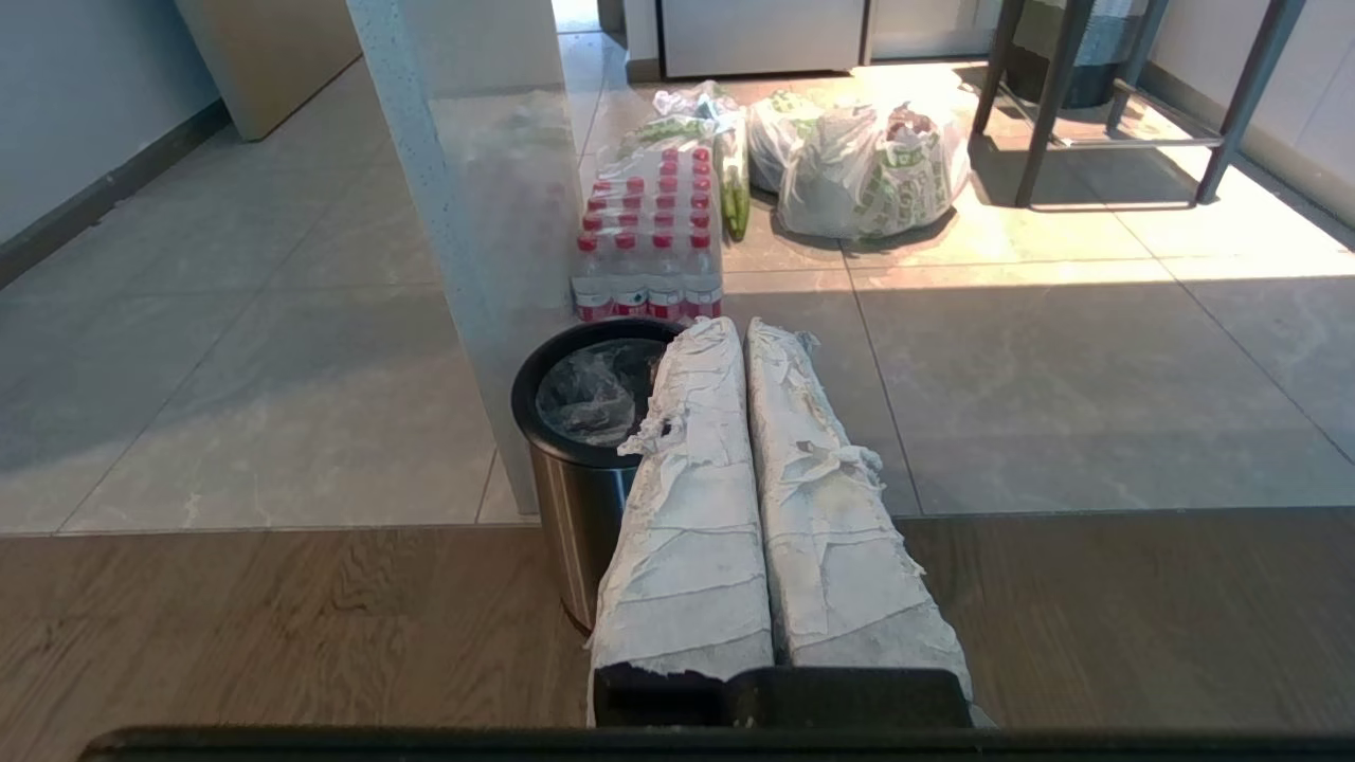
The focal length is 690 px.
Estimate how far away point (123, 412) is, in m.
1.172
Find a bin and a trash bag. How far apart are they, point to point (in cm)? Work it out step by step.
Bin: pixel (585, 474), depth ≈ 59.8 cm
Trash bag: pixel (877, 170), depth ≈ 134.8 cm
Difference across the image ≈ 69.1 cm
Depth difference = 134.8 - 59.8 = 75.0 cm
Straight-line distance = √(difference across the image² + depth difference²) = √(69.1² + 75.0²) = 102.0 cm
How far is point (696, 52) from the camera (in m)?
2.220
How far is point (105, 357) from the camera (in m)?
1.290
